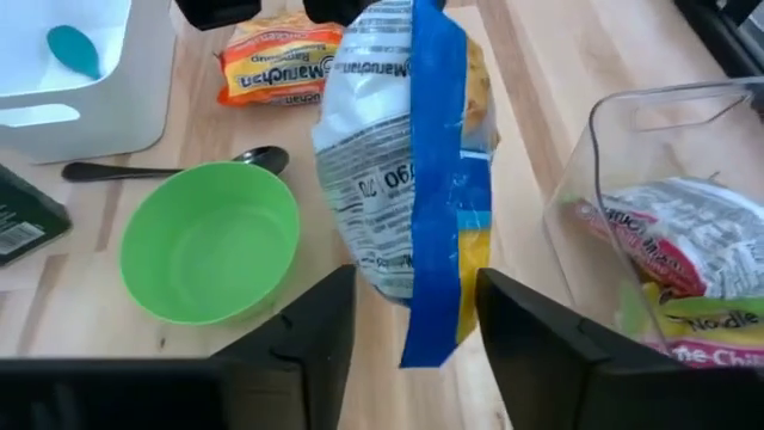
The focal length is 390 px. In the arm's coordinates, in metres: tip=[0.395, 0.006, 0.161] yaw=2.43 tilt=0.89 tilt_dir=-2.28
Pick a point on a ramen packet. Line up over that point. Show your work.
Ramen packet: at (685, 225)
Going straight down, the gripper lands at: (419, 281)
Error right in the picture ~ 0.176 m
Error up in the picture ~ 0.076 m
Picture right, in the arm's axes = (cos(yaw), sin(yaw)) = (cos(2.43), sin(2.43)) = (-0.757, 0.653)
Picture up, in the arm's axes = (-sin(yaw), cos(yaw)) = (-0.653, -0.757)
Move = error right * picture right + error up * picture up = 0.176 * (-0.757, 0.653) + 0.076 * (-0.653, -0.757) = (-0.183, 0.057) m
New position = tip + move = (0.395, 0.006) + (-0.183, 0.057) = (0.212, 0.063) m
Length of the move = sqrt((-0.183)**2 + 0.057**2) = 0.192 m
Already lined up (within 0.02 m)? 0.192 >= 0.02, so no
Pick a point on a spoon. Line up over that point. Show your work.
Spoon: at (269, 157)
Going straight down, the gripper lands at: (419, 281)
Error right in the picture ~ -0.101 m
Error up in the picture ~ 0.157 m
Picture right, in the arm's axes = (cos(yaw), sin(yaw)) = (cos(2.43), sin(2.43)) = (-0.757, 0.653)
Picture up, in the arm's axes = (-sin(yaw), cos(yaw)) = (-0.653, -0.757)
Move = error right * picture right + error up * picture up = -0.101 * (-0.757, 0.653) + 0.157 * (-0.653, -0.757) = (-0.026, -0.185) m
New position = tip + move = (0.395, 0.006) + (-0.026, -0.185) = (0.369, -0.179) m
Length of the move = sqrt((-0.026)**2 + (-0.185)**2) = 0.187 m
Already lined up (within 0.02 m)? 0.187 >= 0.02, so no
